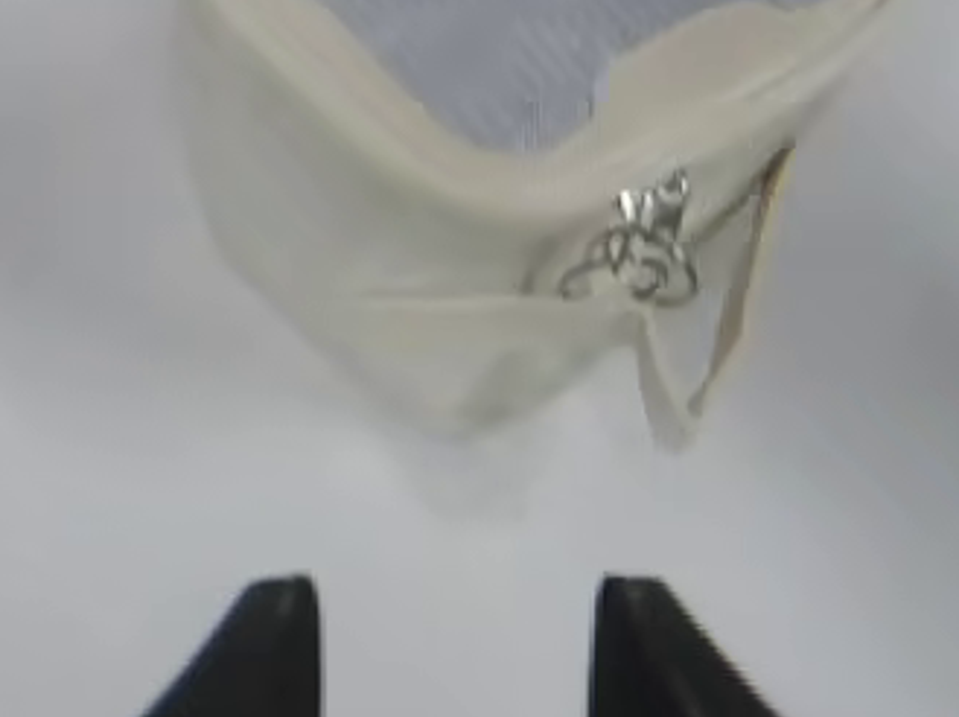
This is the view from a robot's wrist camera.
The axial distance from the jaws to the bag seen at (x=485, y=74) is 25 centimeters.
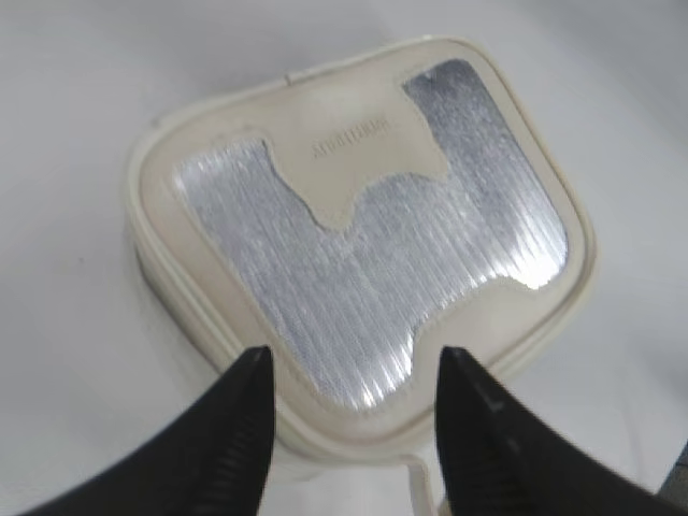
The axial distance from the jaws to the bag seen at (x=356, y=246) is 9 centimeters.
